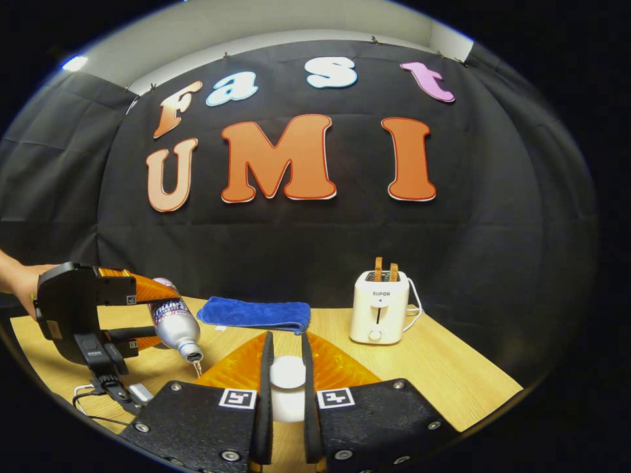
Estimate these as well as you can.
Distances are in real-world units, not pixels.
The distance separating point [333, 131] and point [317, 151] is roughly 3.7 inches.
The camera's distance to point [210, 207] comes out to 23.5 inches.
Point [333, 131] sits 21.6 inches from the camera.
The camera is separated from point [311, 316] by 22.2 inches.
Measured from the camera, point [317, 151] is 22.0 inches away.
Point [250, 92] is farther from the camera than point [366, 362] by 10.0 inches.
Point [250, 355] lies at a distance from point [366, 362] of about 13.0 inches.
